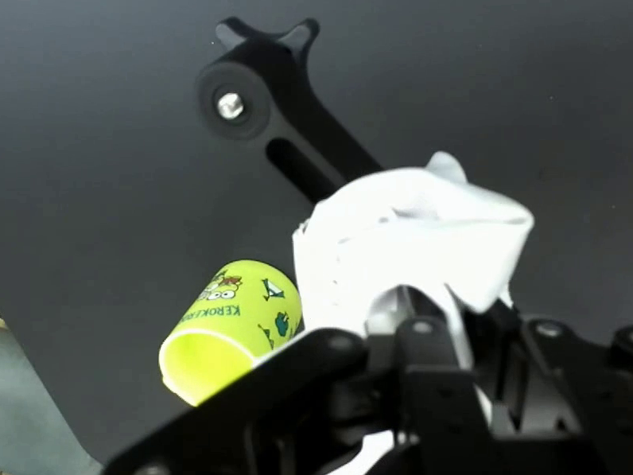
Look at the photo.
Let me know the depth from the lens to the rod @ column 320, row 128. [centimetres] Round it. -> ~17 centimetres
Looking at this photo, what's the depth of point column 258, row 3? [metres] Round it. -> ~0.39 metres
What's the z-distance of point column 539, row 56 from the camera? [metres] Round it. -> ~0.36 metres
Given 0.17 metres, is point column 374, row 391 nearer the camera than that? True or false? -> True
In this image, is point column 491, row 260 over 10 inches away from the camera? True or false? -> False
